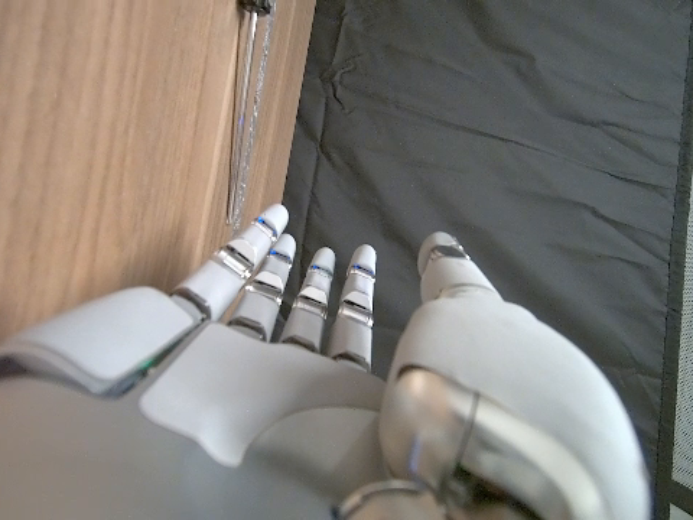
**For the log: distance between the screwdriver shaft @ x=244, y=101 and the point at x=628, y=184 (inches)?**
31.0 in

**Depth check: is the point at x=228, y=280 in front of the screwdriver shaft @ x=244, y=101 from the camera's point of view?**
yep

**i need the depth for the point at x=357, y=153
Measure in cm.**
60.0 cm

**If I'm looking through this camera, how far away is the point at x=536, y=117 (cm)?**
67.5 cm

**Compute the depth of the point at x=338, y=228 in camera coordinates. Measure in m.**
0.583 m

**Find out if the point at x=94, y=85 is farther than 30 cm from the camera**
nope

